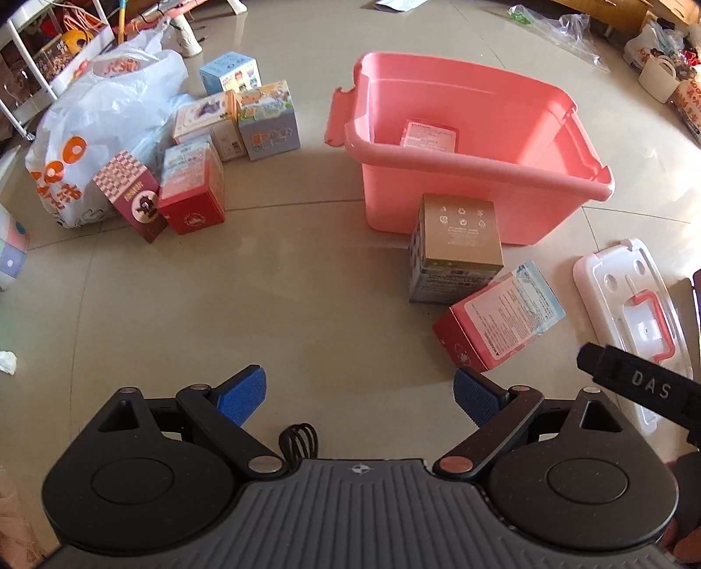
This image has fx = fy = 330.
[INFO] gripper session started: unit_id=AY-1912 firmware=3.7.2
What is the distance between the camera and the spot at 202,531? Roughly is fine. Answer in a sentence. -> The distance between the lens and the spot at 202,531 is 39 mm.
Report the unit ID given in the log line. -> The unit ID is AY-1912.
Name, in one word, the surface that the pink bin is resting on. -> Floor
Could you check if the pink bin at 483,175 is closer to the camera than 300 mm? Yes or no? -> yes
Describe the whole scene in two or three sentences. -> A pink bin with a small box inside stands on a shiny tiled floor, with two more boxes just in front of it and a pale lid to its right. On the left, a group of colourful boxes sits beside a full white bag. The dark jaws of a gripper with blue pads reach in from the bottom of the view.
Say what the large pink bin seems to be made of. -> Smooth, rigid plastic
